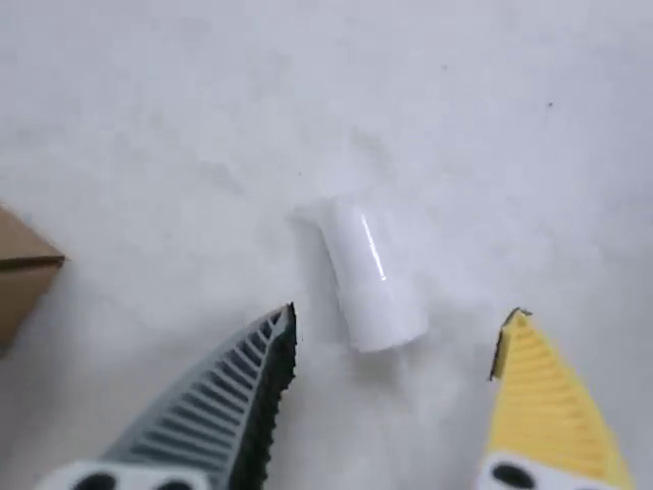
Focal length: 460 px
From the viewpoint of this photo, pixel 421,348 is 6 inches away.
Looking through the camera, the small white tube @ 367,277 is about 6 inches away.
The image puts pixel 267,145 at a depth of 6 inches.
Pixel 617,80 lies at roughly 6 inches from the camera.
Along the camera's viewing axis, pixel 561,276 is 6 inches out.
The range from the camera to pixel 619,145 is 6 inches.
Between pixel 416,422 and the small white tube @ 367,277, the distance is 2 inches.
